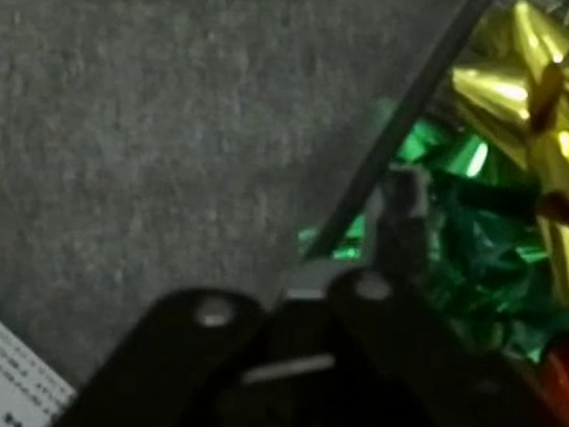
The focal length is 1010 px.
From where the picture was taken, pixel (465, 59) is about 181 millimetres away.
As far as I can tell, the green bow at (490, 256) is 194 millimetres from the camera.
The camera's distance to pixel (507, 217) comes out to 189 millimetres.
From the camera's viewpoint, the closer of pixel (41, 35) and pixel (536, 124) is pixel (536, 124).
